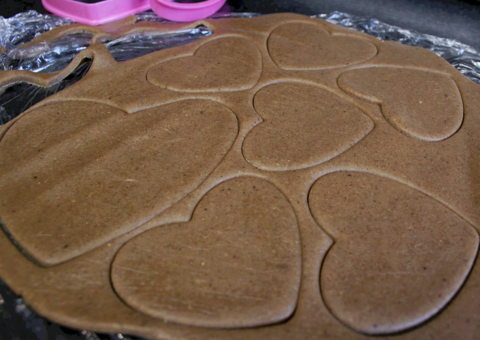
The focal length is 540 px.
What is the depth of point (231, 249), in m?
0.18
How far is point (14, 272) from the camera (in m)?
0.18
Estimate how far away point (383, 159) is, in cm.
21.4
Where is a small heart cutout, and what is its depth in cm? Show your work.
Position in the image: (218, 260)
Edge pixels: (117, 292), (298, 236)
Apparent span = √((298 − 117)² + (292 − 236)²) = 189 px
Physical span ≈ 6.3 cm
Depth = focal length × physical span / apparent span = 540 × 6.3 / 189 = 18.0 cm
